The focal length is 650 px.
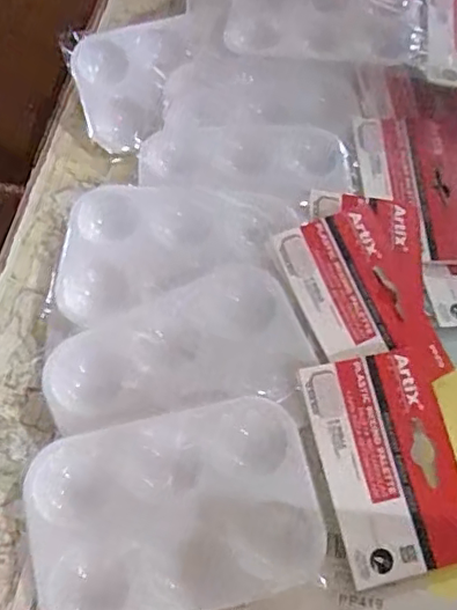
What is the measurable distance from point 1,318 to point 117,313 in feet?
0.268

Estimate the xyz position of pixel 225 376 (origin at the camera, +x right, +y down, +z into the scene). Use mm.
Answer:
(-2, 34, 306)

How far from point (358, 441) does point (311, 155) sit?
0.179 m

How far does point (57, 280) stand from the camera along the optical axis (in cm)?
34.2

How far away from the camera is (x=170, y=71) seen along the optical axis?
1.420ft

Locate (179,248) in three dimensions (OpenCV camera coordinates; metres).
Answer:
(-0.025, -0.029, 0.343)

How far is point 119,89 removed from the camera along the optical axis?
1.463 ft

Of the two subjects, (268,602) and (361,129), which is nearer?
(268,602)

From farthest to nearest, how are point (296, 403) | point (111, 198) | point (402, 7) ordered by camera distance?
1. point (402, 7)
2. point (111, 198)
3. point (296, 403)

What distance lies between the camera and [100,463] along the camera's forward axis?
11.29 inches

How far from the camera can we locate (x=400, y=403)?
0.306 meters

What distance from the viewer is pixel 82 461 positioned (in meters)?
0.287

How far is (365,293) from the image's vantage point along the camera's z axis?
1.108ft

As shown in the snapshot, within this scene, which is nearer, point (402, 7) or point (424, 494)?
point (424, 494)

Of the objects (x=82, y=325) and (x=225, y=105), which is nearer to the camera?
(x=82, y=325)

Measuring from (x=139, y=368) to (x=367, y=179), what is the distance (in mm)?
183

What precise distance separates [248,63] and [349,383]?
229mm

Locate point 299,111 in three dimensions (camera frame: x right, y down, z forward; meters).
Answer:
(0.043, -0.118, 0.408)

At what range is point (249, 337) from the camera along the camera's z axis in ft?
1.036

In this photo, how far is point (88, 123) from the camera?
0.450 meters

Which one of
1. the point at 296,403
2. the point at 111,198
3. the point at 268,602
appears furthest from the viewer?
the point at 111,198

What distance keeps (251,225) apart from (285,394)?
99 millimetres

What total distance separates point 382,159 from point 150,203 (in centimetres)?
14.4
